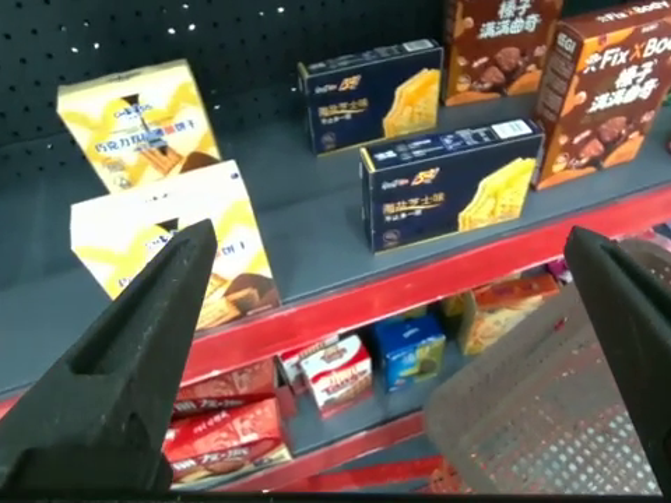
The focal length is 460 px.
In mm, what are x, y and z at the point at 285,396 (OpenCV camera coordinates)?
(-77, 226, 722)

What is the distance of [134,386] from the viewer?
0.079 meters

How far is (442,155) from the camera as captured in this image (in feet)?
1.235

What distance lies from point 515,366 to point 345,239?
0.700 feet

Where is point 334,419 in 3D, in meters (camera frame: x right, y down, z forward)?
(-0.001, 0.275, 0.749)

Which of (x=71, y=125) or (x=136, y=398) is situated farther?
(x=71, y=125)

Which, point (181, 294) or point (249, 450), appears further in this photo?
point (249, 450)

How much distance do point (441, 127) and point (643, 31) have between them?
239mm

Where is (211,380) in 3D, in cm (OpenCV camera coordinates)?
(-18.4, 19.3, 69.5)

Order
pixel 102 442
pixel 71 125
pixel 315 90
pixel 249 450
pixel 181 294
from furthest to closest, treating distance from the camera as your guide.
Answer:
pixel 249 450, pixel 315 90, pixel 71 125, pixel 181 294, pixel 102 442

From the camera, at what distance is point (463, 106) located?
1.962 ft

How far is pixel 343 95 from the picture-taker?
497 mm

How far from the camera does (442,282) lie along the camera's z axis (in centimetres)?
44.9

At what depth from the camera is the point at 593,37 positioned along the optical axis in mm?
362

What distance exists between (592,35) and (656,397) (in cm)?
38.0

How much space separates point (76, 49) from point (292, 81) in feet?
0.749

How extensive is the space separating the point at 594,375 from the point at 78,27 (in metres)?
0.665

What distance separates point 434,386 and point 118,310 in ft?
2.459

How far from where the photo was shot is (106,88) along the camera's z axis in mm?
405

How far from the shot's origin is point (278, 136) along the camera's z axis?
0.578 metres

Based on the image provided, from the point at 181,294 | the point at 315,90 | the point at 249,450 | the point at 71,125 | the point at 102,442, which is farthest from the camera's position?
the point at 249,450

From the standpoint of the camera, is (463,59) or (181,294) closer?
(181,294)

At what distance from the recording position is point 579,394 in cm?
50.7
